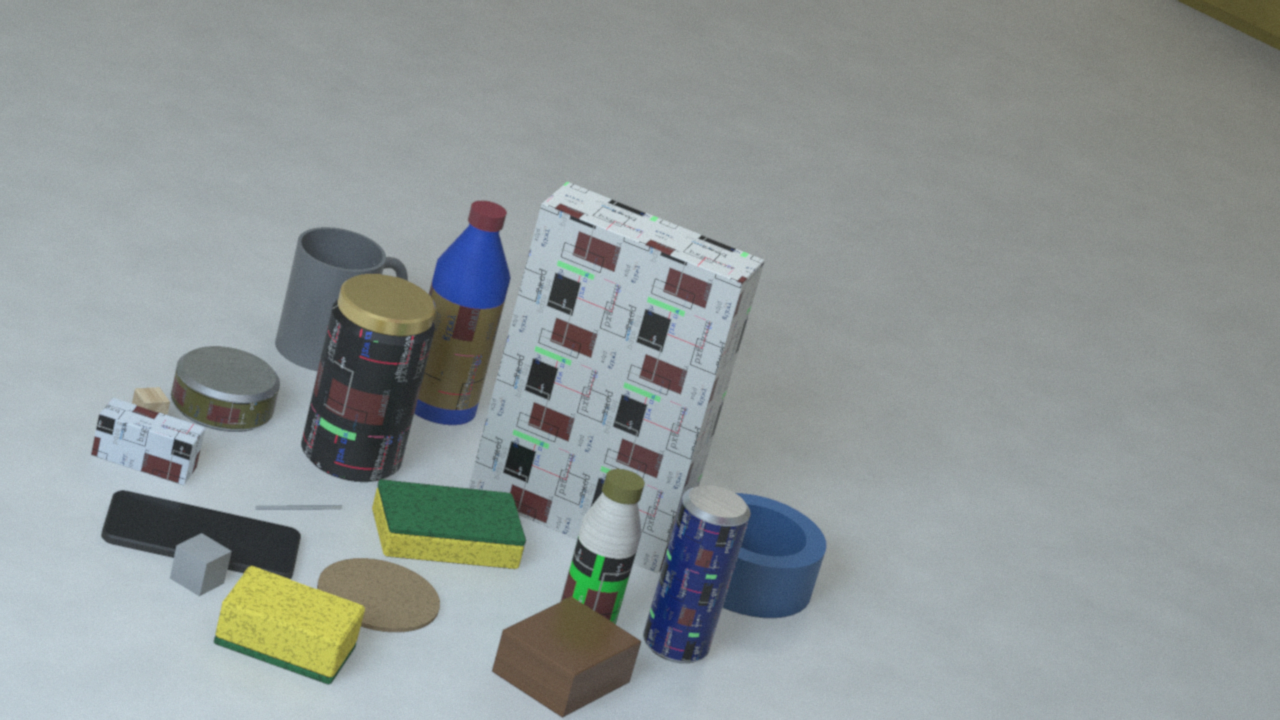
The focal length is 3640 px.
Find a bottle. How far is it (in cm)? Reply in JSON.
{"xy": [607, 546], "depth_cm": 273.8}
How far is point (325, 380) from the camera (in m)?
2.88
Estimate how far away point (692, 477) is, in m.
2.88
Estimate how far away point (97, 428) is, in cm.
283.8
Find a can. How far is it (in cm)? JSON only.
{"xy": [696, 574], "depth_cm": 275.1}
